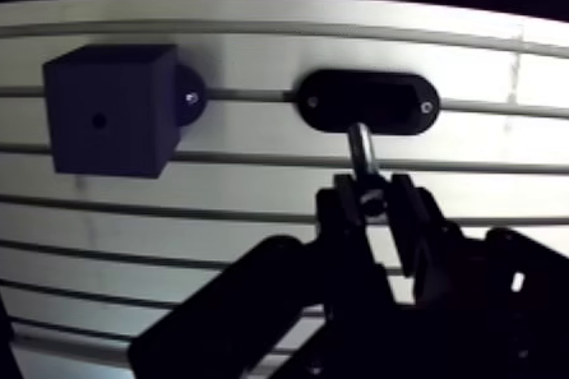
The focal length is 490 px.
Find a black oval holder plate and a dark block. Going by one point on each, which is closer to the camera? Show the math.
Black oval holder plate: at (343, 97), depth ~ 34.3 cm
Dark block: at (109, 81), depth ~ 28.0 cm
Comparison: 28.0 < 34.3
Closer: dark block
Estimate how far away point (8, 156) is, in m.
0.377
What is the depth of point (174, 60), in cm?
33.1
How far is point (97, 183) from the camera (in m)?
0.383
